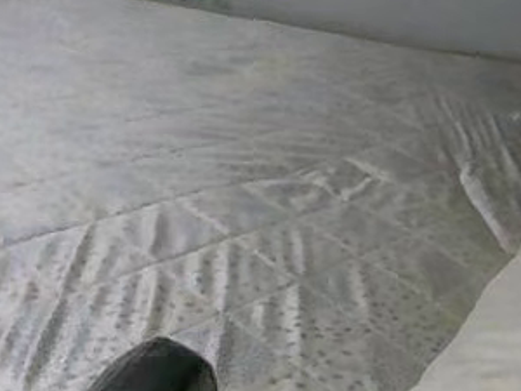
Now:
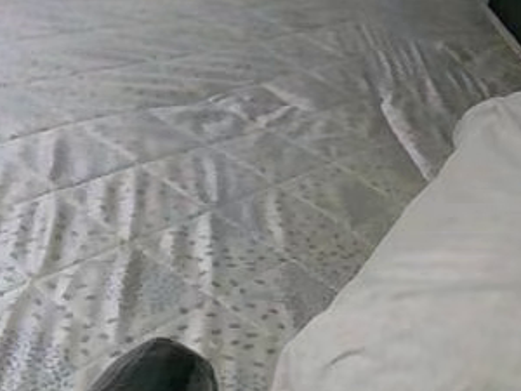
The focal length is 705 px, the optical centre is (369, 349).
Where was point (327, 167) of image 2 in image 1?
[408, 238]
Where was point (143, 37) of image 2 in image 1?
[235, 115]
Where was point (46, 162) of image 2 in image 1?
[147, 236]
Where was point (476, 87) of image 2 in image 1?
out of view
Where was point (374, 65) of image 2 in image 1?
[452, 136]
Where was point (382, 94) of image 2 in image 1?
[460, 165]
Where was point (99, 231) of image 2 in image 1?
[195, 303]
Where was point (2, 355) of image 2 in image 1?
out of view
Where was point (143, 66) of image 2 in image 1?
[235, 143]
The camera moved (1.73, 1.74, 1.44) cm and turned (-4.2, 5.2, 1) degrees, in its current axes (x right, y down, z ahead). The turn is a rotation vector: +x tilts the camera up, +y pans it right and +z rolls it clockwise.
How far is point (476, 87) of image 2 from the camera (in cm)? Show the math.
In image 1: out of view, so can't triangulate
Depth ~ 112.7 cm
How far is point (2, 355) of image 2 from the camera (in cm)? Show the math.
In image 1: out of view, so can't triangulate
Depth ~ 51.0 cm
